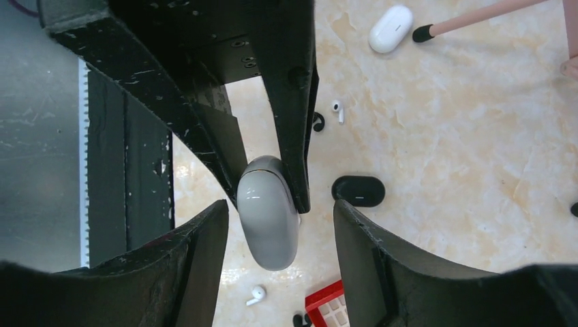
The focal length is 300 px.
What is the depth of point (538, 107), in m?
0.38
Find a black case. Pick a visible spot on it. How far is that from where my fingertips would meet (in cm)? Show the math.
Where the fingertips would meet: at (281, 206), depth ≈ 14.9 cm
Black case: at (359, 191), depth ≈ 36.7 cm
Ahead = object depth − fingertip depth = 36.7 − 14.9 = 21.8 cm
Right of the fingertips ≈ 9.1 cm
Down from the fingertips ≈ 1.2 cm
Distance = √(ahead² + right² + down²) = √(21.8² + 9.1² + 1.2²) = 23.7 cm
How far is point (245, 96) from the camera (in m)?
0.41
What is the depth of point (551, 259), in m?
0.37
